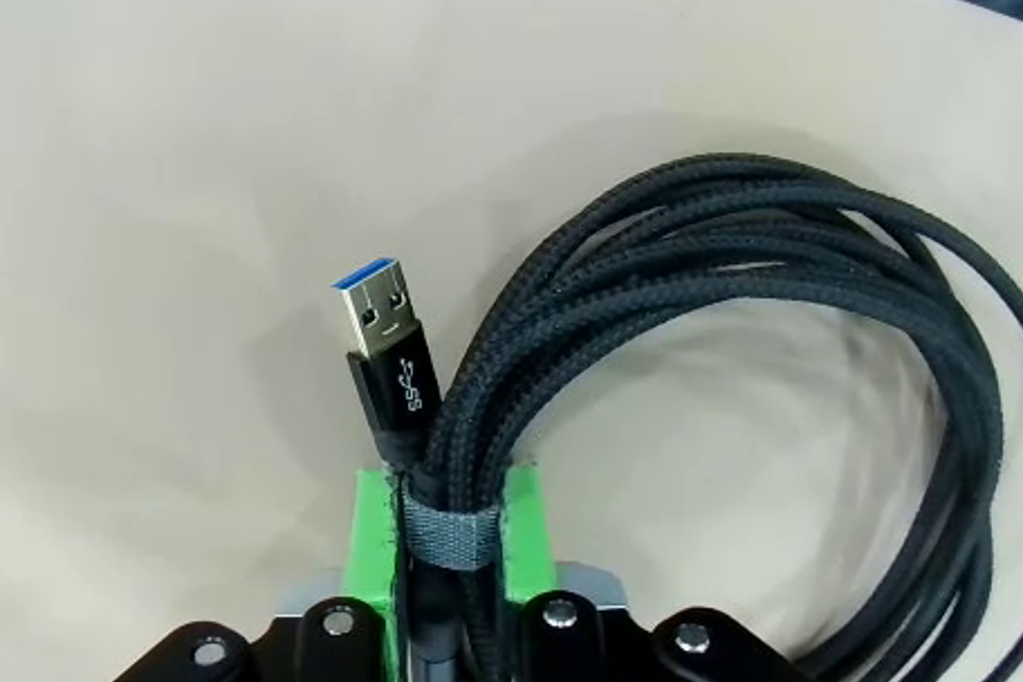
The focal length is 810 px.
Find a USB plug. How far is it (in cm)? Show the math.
Position in the image: (391, 362)
Endpoints: (359, 268), (421, 453)
Size in the image = sqrt((421 - 359)^2 + (453 - 268)^2) = 195 px
Actual size ≈ 3.5 cm
Depth = focal length * actual size / size in the image = 810 * 3.5 / 195 = 14.5 cm
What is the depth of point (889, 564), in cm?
16.1
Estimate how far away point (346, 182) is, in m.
0.14
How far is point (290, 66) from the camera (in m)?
0.14
